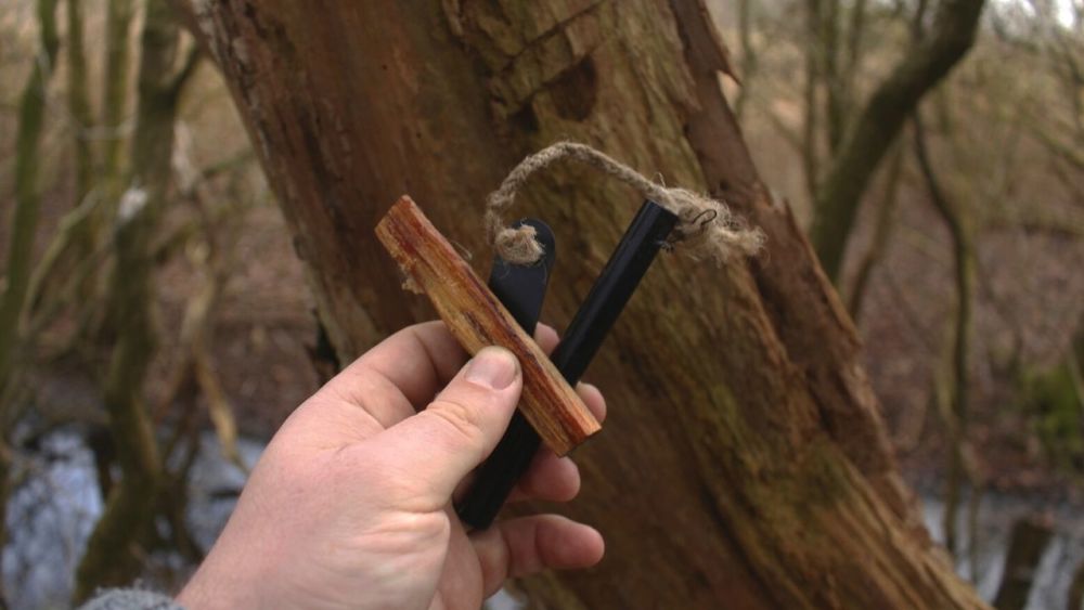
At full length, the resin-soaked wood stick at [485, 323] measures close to four inches.
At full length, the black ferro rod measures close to five inches.
